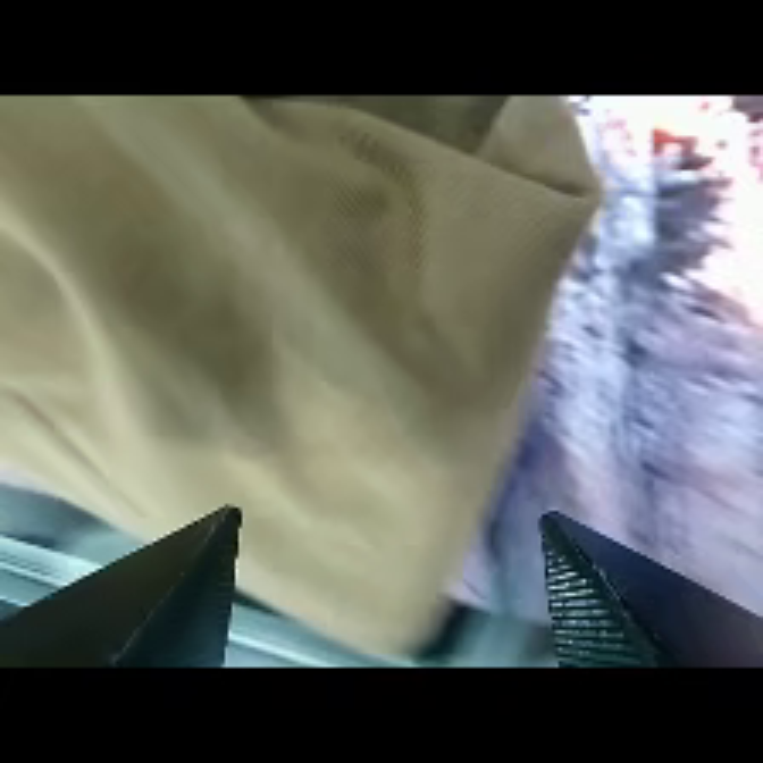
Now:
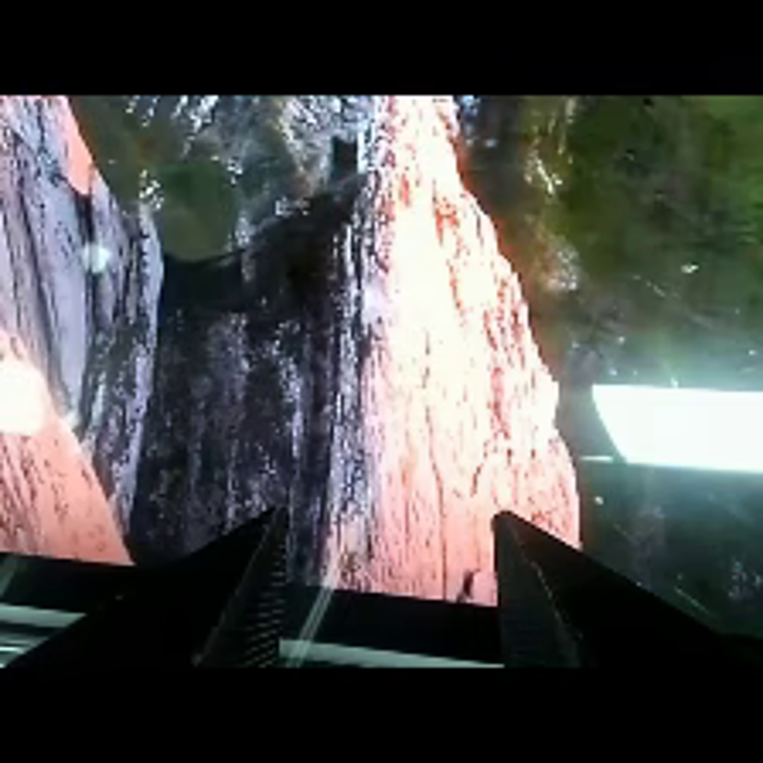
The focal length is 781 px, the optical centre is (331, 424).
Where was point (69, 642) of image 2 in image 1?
on the gripper
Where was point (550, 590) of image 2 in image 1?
on the gripper
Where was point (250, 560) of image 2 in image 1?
on the gripper
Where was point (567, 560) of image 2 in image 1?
on the gripper
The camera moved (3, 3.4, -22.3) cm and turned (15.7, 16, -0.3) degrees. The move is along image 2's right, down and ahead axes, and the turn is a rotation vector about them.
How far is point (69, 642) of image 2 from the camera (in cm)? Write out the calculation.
Same point in image 1: it moves with the camera, so can't triangulate
Depth by eye: about 10.7 cm
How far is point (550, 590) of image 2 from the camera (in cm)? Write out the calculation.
Same point in image 1: it moves with the camera, so can't triangulate
Depth by eye: about 14.1 cm
